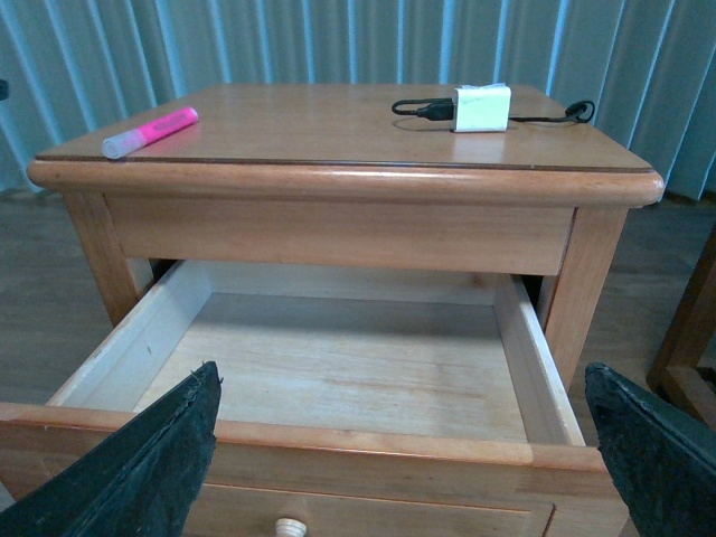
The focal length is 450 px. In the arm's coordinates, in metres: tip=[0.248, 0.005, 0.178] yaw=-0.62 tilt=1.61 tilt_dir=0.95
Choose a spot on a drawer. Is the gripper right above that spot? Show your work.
Drawer: at (123, 346)
Going straight down, the gripper lands: below the picture
Error right in the picture: about -0.207 m
Error up in the picture: about 0.214 m
Picture right, in the arm's axes = (cos(yaw), sin(yaw)) = (cos(-0.62), sin(-0.62)) = (0.814, -0.581)
Picture up, in the arm's axes = (-sin(yaw), cos(yaw)) = (0.581, 0.814)
Move = error right * picture right + error up * picture up = -0.207 * (0.814, -0.581) + 0.214 * (0.581, 0.814) = (-0.044, 0.294) m
Goal = tip + move = (0.248, 0.005) + (-0.044, 0.294) = (0.204, 0.299) m
Distance to move = sqrt((-0.044)^2 + 0.294^2) = 0.297 m
Lined up (within 0.02 m)? 0.297 >= 0.02, so no
